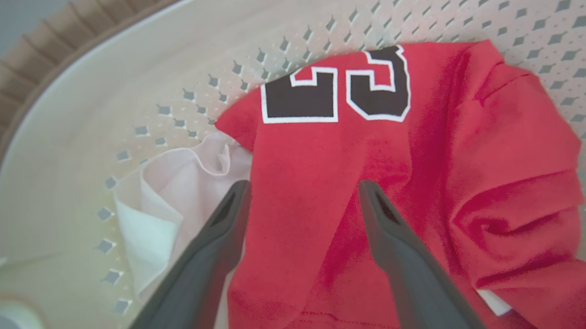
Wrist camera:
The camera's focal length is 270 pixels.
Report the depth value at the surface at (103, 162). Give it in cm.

The camera is 9.9 centimetres from the surface at (103, 162).

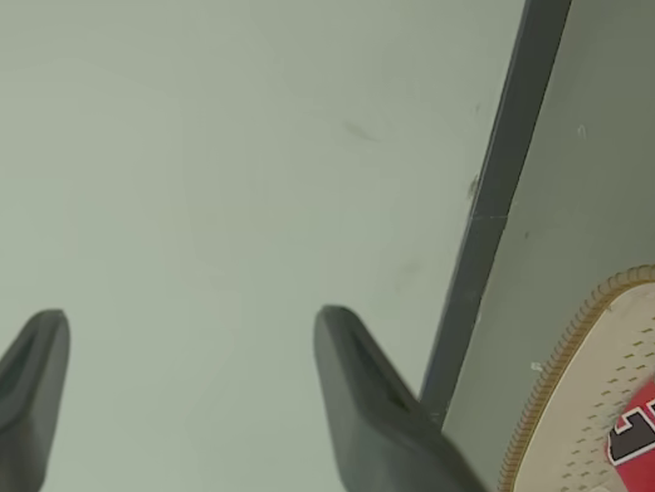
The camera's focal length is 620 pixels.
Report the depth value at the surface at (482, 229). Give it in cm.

The camera is 72.7 centimetres from the surface at (482, 229).

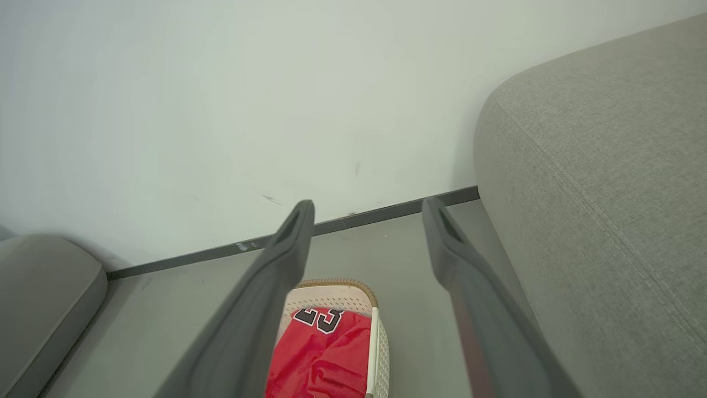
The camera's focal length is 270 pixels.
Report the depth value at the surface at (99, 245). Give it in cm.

The camera is 91.2 centimetres from the surface at (99, 245).

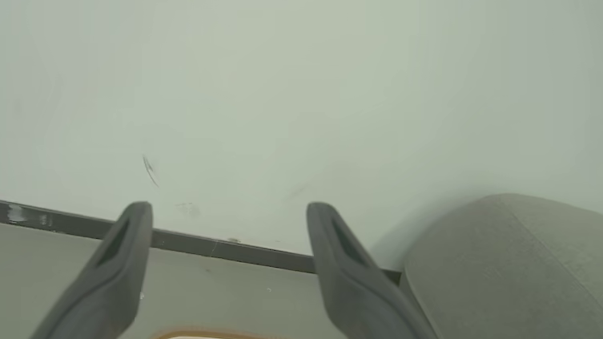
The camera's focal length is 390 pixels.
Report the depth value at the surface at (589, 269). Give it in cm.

The camera is 55.0 centimetres from the surface at (589, 269).

